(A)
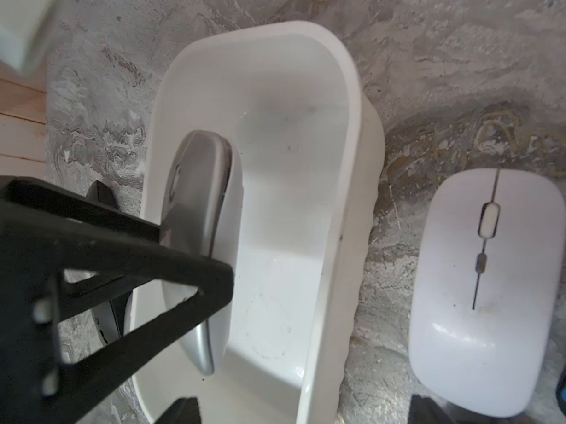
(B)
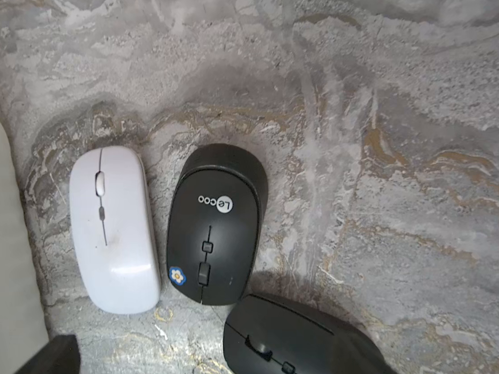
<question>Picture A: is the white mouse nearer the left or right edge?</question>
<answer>right</answer>
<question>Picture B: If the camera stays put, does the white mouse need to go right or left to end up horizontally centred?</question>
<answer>right</answer>
